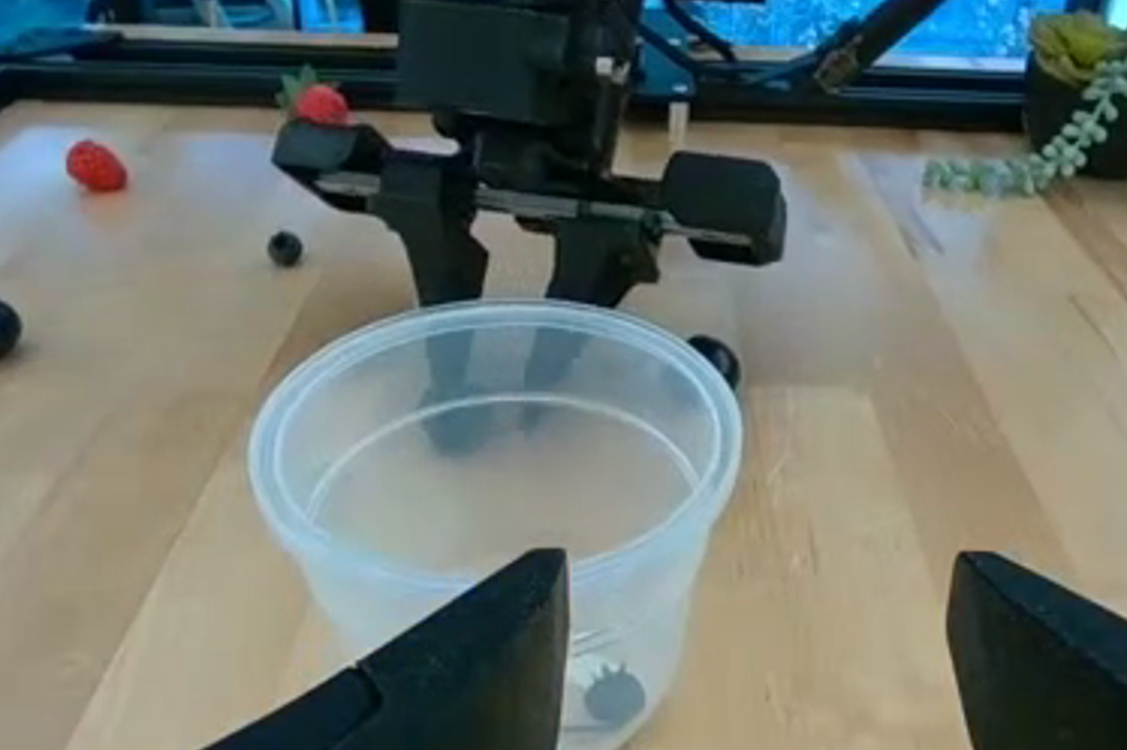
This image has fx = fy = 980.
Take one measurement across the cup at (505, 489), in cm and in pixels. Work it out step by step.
Actual span ≈ 10.4 cm
Edge pixels: (296, 368), (687, 595)
Span in pixels = √((687 − 296)² + (595 − 368)²) = 452 px
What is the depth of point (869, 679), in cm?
27.0
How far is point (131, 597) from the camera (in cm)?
27.8
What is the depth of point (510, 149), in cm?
32.8
